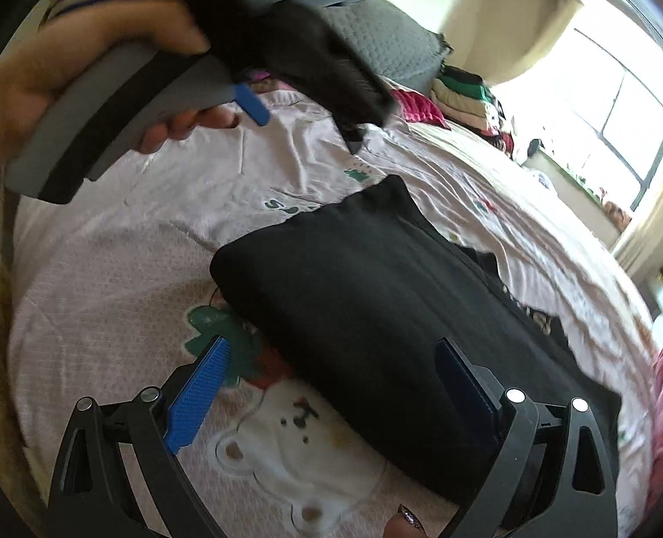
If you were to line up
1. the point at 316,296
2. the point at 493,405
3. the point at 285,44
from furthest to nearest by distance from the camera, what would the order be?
the point at 316,296
the point at 285,44
the point at 493,405

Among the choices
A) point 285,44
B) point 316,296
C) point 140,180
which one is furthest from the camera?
point 140,180

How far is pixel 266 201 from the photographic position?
243mm

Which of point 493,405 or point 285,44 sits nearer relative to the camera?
point 493,405

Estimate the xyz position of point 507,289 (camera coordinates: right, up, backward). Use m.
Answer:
(0.202, -0.024, -0.256)

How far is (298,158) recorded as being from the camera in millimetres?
320

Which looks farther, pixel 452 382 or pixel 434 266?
pixel 434 266

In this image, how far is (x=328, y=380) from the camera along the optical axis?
12.3cm

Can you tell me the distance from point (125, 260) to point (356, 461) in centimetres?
18.6

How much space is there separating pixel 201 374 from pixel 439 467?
0.12m

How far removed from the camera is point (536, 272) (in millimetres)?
331

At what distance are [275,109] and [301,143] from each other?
0.622ft

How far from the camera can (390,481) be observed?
102 mm

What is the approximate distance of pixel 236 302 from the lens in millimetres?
140

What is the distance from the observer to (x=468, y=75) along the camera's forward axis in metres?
1.29

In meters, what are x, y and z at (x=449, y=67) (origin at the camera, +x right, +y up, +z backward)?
(0.853, 1.459, -1.361)

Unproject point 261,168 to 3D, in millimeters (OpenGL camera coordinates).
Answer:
(-82, 119, -289)

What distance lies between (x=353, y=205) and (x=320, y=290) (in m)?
0.11

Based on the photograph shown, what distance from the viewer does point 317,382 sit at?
0.12 meters

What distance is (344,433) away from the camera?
0.382 feet

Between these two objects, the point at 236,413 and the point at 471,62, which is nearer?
the point at 236,413

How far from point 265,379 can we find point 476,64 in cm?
315.5

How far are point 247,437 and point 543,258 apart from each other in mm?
528
